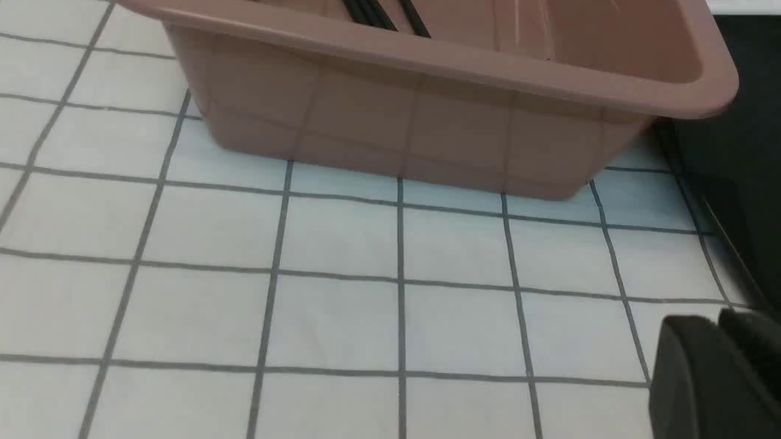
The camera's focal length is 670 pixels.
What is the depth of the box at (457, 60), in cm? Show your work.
Physical size: about 20.4 cm
Edge pixels: (179, 60), (732, 60)
Apparent size = 732 - 179 = 553 px
Distance = focal length * physical size / apparent size = 670 * 20.4 / 553 = 24.7 cm
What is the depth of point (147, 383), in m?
0.213
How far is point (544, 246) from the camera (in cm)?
29.2
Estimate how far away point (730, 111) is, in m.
0.385
